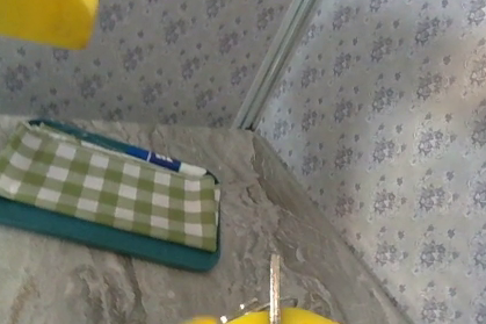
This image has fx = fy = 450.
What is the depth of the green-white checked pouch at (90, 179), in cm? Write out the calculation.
Real size ≈ 29.9 cm
Edges: (1, 153), (217, 216)
Apparent size = √((217 − 1)² + (216 − 153)²) = 225 px
Distance = focal length × real size ÷ apparent size = 450 × 29.9 ÷ 225 = 59.8 cm
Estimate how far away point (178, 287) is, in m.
0.560
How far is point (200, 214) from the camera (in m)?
0.666
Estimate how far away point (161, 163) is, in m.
0.723
